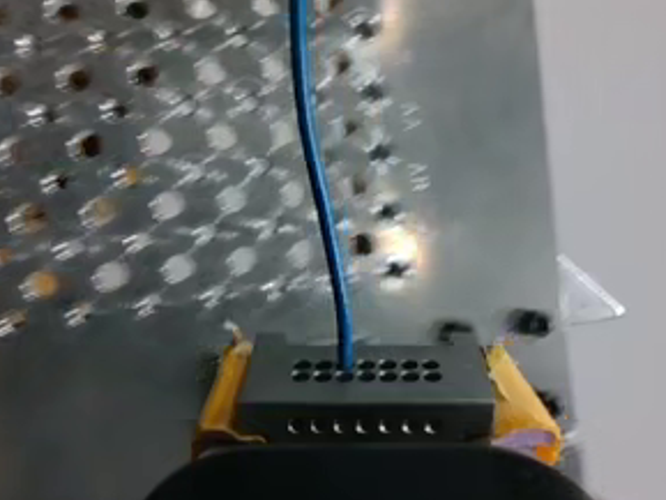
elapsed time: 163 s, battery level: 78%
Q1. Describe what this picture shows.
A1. A blue wire runs down over a grey metal plate with many holes to a dark block with rows of small holes, which has yellowish tape at both ends.

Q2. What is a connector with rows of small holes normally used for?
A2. Joining electrical wires

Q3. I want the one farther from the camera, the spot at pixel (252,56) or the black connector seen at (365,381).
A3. spot at pixel (252,56)

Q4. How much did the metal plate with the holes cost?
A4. I can't tell its price from the photo.

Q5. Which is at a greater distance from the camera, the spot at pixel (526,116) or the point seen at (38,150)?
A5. spot at pixel (526,116)

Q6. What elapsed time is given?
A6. The elapsed time is 163 s.

